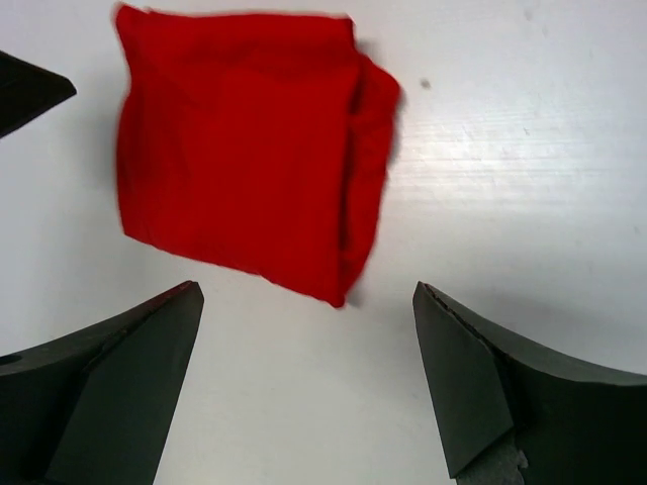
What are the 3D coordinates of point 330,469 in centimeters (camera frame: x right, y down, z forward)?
(0.5, 19.2, 34.2)

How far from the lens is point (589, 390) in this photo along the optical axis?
0.173ft

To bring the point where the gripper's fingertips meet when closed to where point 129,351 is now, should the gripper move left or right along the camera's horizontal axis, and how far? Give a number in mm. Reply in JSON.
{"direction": "left", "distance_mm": 40}

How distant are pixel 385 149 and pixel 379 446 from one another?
0.235m

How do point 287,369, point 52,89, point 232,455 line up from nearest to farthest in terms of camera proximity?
point 52,89 → point 287,369 → point 232,455

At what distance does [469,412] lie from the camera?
9.5 centimetres

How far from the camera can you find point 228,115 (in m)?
0.323

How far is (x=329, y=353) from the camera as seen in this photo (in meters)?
0.333

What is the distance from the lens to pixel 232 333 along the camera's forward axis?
0.376 meters

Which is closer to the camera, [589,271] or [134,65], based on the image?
[589,271]

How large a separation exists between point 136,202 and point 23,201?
239 millimetres

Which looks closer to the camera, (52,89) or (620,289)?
(620,289)

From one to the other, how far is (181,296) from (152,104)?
0.292m

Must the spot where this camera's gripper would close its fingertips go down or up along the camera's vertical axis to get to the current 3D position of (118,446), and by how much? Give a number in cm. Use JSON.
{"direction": "down", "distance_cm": 2.9}

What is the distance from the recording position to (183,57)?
32.2 cm

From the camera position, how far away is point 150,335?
10.6 centimetres

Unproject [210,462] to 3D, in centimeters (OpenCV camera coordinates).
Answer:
(-11.6, 21.9, 40.2)

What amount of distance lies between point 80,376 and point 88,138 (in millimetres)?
451

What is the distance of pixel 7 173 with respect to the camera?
0.515 metres

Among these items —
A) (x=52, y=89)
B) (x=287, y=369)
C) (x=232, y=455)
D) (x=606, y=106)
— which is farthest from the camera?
(x=232, y=455)

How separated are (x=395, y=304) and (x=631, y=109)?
19.2 cm

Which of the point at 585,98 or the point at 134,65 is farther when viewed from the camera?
the point at 134,65

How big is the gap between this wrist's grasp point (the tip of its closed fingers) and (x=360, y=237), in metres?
0.157

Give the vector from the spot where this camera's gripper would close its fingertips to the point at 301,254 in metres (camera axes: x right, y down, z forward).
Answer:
(-0.010, -0.012, 0.148)

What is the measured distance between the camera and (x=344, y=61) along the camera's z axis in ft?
0.913

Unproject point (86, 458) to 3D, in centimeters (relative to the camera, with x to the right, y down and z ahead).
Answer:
(-4.8, 4.2, 7.9)

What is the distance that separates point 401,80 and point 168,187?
0.223 metres
